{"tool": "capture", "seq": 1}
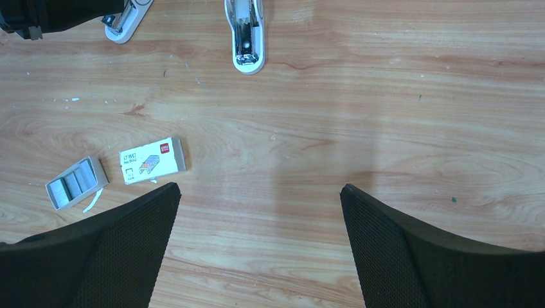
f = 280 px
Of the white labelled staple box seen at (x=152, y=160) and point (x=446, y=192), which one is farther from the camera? the white labelled staple box seen at (x=152, y=160)
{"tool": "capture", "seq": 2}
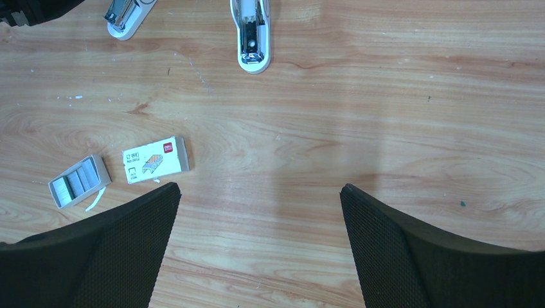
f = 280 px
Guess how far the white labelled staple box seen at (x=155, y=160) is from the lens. 240 mm
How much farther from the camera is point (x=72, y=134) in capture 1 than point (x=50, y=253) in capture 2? 220 mm
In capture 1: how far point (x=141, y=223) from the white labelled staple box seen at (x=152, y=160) 148 mm
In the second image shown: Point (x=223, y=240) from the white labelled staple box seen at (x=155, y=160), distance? 92 mm
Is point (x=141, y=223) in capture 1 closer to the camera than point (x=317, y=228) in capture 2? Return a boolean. true
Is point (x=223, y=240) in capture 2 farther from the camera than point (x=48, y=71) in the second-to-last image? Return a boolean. false
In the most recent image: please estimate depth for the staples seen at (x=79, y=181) 261 mm
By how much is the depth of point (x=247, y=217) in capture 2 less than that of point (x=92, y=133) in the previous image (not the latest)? 40 mm
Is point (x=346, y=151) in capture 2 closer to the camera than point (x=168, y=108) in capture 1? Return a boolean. true
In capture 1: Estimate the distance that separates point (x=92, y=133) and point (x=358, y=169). 260 mm
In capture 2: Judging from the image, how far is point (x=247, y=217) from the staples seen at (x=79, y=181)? 166 mm
